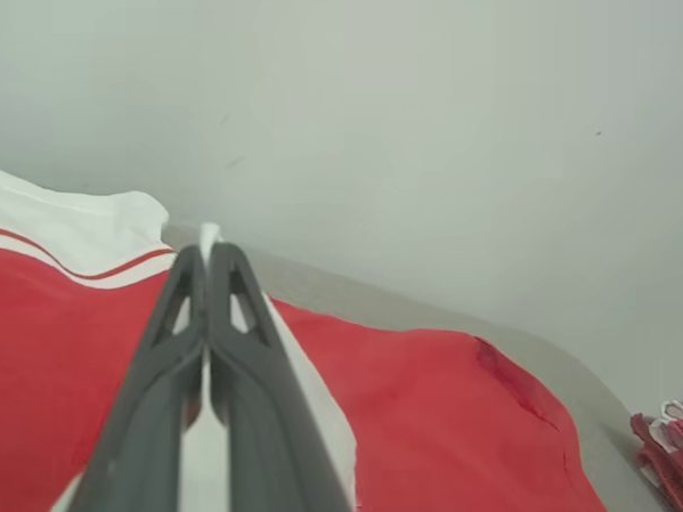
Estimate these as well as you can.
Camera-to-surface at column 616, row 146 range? 72cm
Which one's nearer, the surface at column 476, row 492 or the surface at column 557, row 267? the surface at column 476, row 492
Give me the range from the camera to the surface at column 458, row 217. 69cm
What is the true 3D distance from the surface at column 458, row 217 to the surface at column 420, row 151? 12cm
